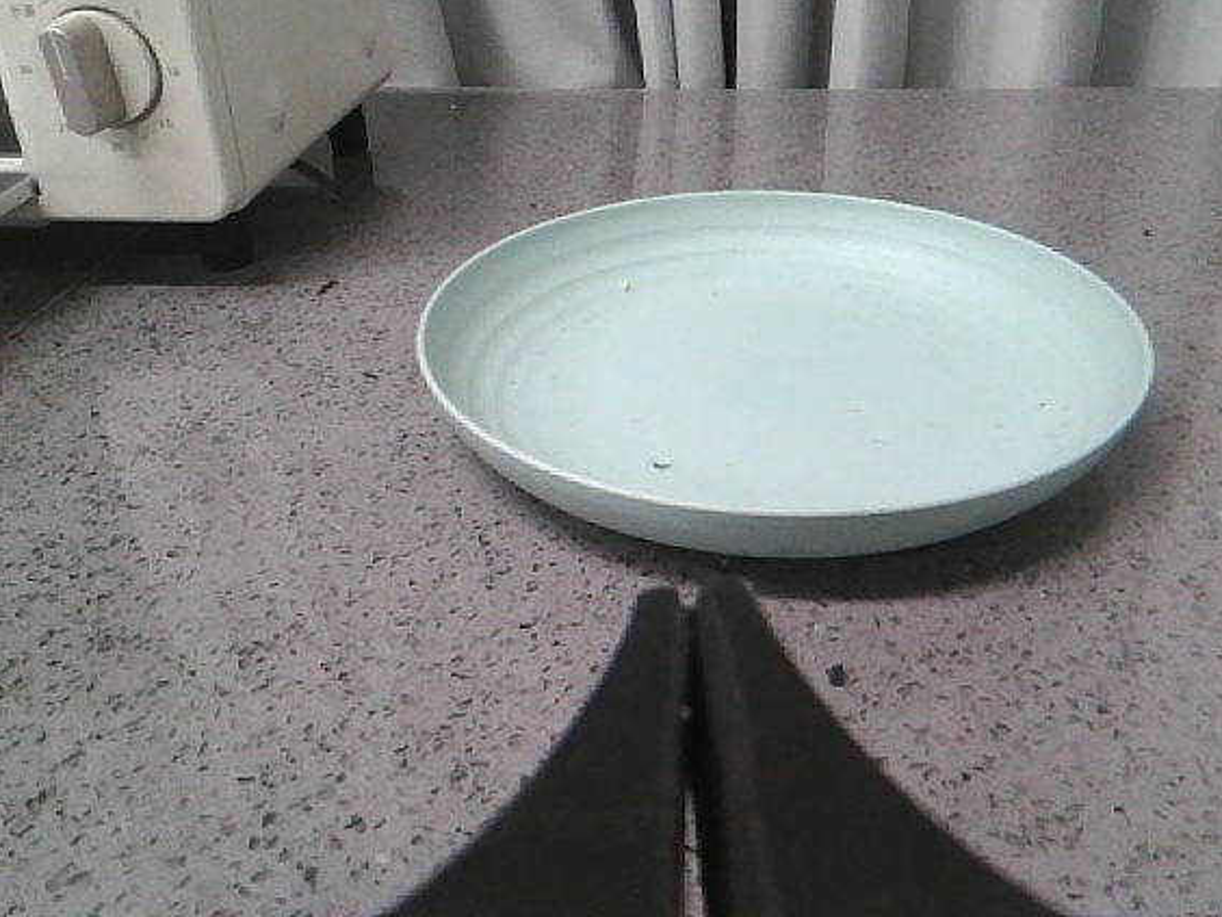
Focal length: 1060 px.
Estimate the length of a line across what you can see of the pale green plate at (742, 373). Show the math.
Real size: about 18.4 cm
Edge pixels: (423, 373), (1151, 373)
Apparent size = 1151 - 423 = 728 px
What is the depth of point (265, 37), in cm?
38.0
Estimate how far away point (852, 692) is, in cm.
21.0
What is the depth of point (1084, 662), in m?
0.22
